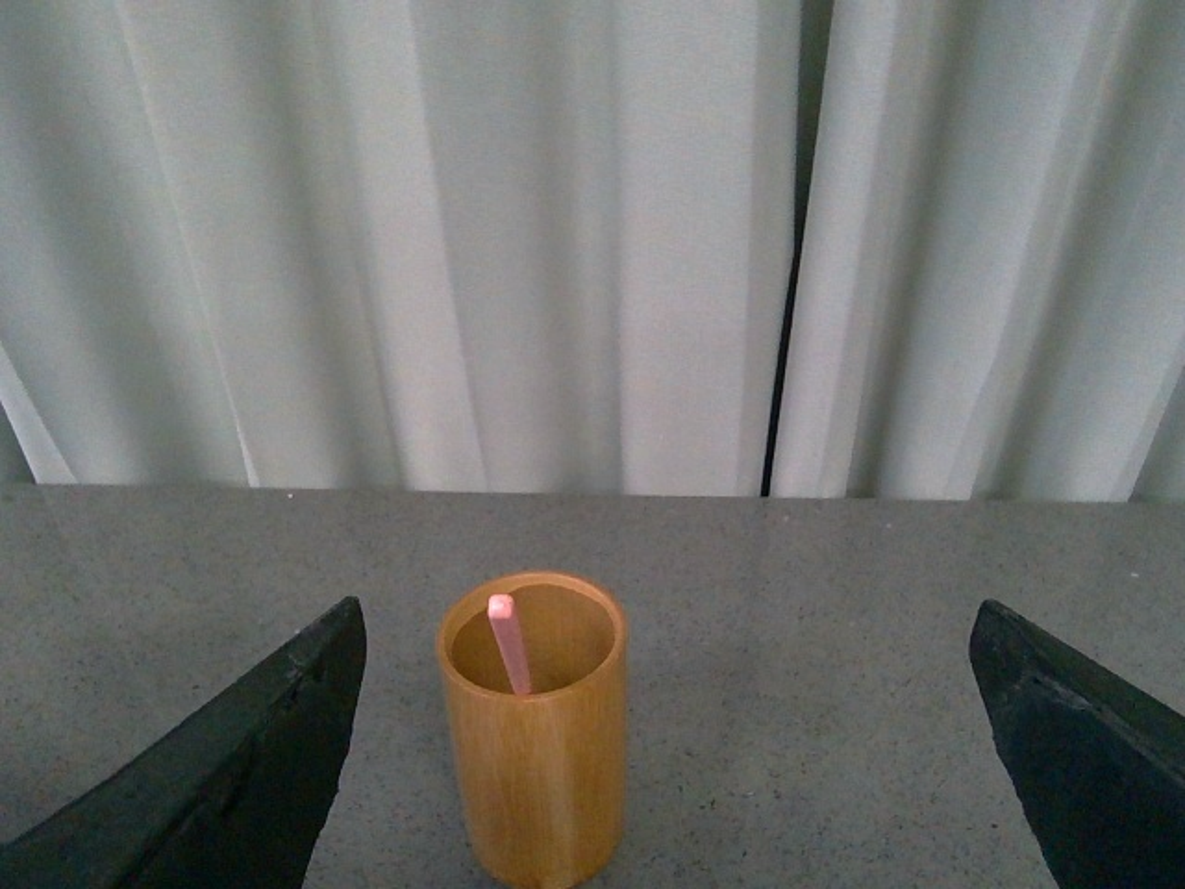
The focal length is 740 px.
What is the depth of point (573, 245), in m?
0.563
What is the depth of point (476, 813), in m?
0.332
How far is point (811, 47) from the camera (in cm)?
48.9
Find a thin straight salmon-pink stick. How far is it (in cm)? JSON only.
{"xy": [504, 645], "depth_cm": 23.9}
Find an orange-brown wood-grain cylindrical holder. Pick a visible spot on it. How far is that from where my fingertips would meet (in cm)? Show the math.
Where the fingertips would meet: pixel (652, 620), depth: about 10.0 cm
Orange-brown wood-grain cylindrical holder: pixel (534, 760), depth: about 29.7 cm
Forward = object depth - fingertip depth = 29.7 - 10.0 = 19.7 cm
Right of the fingertips: about -3.2 cm
Down from the fingertips: about 10.1 cm
Distance = sqrt(forward^2 + right^2 + down^2) = sqrt(19.7^2 + (-3.2)^2 + 10.1^2) = 22.4 cm
